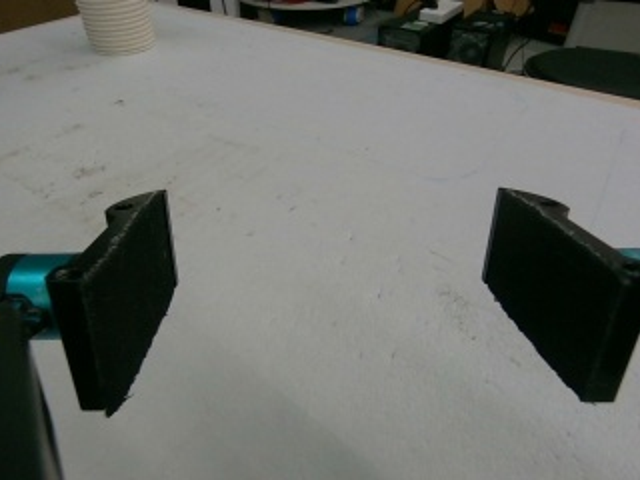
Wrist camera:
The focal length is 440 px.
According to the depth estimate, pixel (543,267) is 9cm from the camera.
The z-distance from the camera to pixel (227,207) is 26cm.
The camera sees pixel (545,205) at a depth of 10cm.
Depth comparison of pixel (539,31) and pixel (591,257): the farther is pixel (539,31).
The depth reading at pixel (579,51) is 112cm.
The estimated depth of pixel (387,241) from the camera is 24cm.
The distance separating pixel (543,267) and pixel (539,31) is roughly 286cm.
